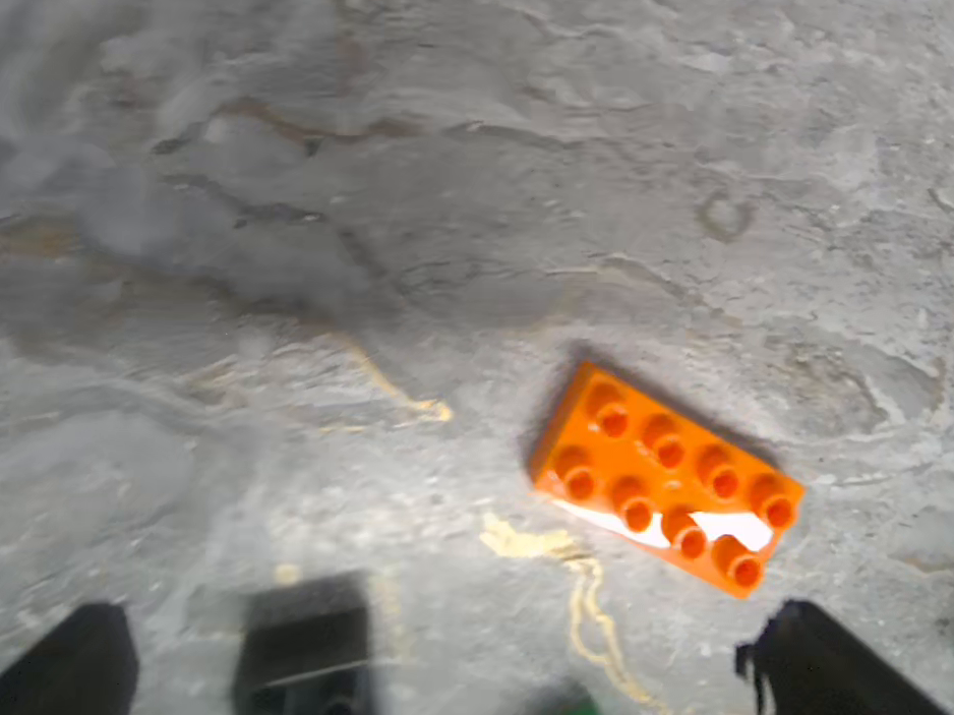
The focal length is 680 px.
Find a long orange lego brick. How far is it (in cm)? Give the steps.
Position in the image: (632, 465)
Edges: (552, 420), (774, 548)
Apparent size = sqrt((774 - 552)**2 + (548 - 420)**2) = 256 px
Real size ~ 6.6 cm
Depth = focal length * real size / apparent size = 680 * 6.6 / 256 = 17.5 cm
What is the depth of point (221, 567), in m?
0.169
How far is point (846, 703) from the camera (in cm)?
7.9
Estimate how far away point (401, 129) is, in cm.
16.0
